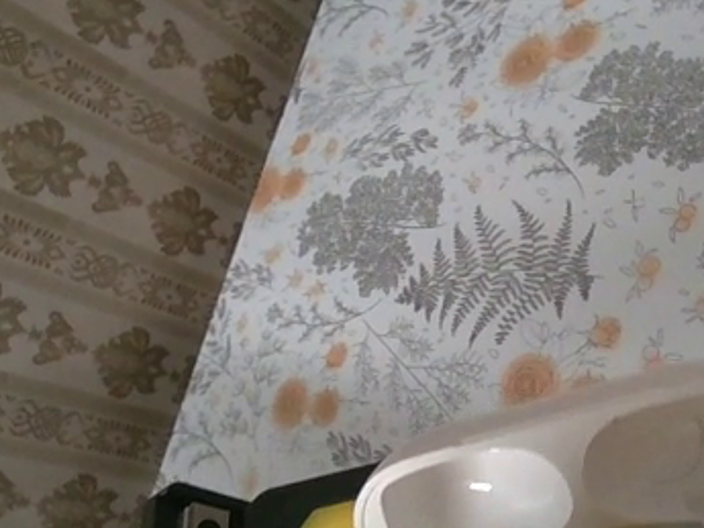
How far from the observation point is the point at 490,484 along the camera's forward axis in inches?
3.86

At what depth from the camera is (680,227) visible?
16.90 inches

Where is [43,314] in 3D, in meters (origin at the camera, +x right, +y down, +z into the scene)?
(-0.262, 0.046, 0.721)

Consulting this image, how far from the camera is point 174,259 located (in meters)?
0.796

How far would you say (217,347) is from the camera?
2.342ft

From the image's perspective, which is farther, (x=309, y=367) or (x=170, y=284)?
(x=170, y=284)

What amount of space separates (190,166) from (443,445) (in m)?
0.731

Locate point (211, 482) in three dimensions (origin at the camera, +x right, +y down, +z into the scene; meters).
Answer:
(-0.113, 0.177, 0.652)

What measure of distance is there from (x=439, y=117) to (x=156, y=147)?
0.977 feet

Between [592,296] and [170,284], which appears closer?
[592,296]

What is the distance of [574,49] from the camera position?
21.15 inches

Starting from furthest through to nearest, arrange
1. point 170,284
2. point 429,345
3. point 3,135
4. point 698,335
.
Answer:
point 170,284 → point 3,135 → point 429,345 → point 698,335

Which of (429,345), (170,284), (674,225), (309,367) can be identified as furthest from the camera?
(170,284)

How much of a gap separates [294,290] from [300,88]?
8.34 inches

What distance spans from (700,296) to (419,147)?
0.269 meters

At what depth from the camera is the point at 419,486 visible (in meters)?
0.100

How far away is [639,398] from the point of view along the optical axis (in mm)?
90

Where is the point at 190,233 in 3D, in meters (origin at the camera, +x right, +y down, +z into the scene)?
(-0.154, -0.028, 0.806)

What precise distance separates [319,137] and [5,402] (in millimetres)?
348

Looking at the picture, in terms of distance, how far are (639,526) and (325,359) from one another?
51.3 cm

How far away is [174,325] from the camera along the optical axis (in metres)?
0.799

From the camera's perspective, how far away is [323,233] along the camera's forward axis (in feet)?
2.171

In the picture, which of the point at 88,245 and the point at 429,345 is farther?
the point at 88,245
